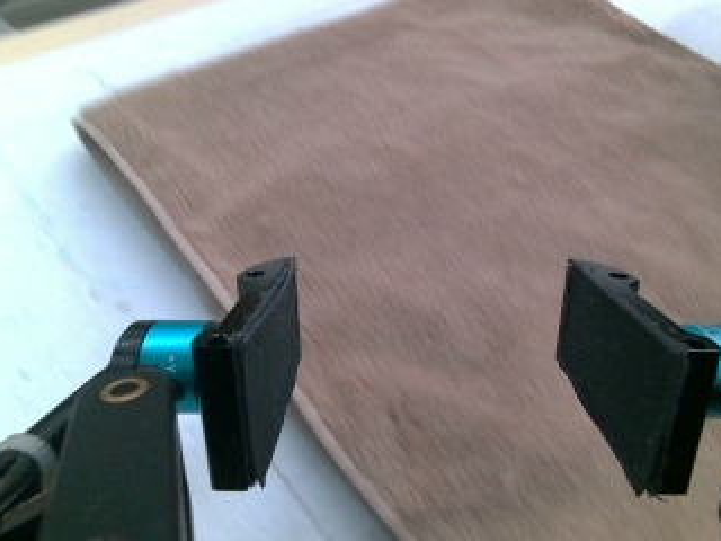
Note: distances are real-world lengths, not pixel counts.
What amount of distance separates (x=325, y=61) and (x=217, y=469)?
288 millimetres

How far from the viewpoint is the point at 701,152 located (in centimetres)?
27.1

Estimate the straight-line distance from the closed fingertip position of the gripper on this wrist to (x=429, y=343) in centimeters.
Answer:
8.7

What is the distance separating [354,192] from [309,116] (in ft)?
0.213

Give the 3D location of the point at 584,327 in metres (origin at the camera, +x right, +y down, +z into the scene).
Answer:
(0.044, 0.011, 0.094)

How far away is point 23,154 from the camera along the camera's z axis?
258mm

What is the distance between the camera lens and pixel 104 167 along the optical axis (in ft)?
0.814

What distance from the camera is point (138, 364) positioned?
0.263 feet

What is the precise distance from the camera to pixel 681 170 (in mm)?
263

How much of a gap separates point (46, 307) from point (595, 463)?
220 mm

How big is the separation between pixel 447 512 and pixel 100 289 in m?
0.162

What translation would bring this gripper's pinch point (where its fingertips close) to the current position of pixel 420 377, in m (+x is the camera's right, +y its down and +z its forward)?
(0.008, 0.034, 0.074)

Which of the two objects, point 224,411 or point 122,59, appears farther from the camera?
point 122,59

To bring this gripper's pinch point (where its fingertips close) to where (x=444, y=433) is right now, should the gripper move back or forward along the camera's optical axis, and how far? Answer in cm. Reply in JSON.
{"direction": "forward", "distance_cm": 6.1}

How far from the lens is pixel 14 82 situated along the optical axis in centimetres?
29.6

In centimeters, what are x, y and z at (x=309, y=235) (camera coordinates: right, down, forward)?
(-2.3, -1.6, 22.8)

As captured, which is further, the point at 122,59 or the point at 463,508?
the point at 122,59

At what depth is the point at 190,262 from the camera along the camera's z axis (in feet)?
0.678

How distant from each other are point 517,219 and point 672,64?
193mm

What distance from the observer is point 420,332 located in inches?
7.84

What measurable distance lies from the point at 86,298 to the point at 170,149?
3.51 inches

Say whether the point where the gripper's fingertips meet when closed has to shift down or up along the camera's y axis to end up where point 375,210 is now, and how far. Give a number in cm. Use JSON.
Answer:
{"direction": "up", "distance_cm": 3.7}

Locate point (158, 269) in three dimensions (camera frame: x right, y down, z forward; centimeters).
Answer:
(-8.7, 0.0, 21.5)

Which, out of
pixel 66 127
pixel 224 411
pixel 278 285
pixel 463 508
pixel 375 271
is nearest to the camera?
pixel 224 411

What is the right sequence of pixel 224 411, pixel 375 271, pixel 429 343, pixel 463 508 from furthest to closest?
pixel 375 271 → pixel 429 343 → pixel 463 508 → pixel 224 411

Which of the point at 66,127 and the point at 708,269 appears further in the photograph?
the point at 66,127

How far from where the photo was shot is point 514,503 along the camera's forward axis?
16.0cm
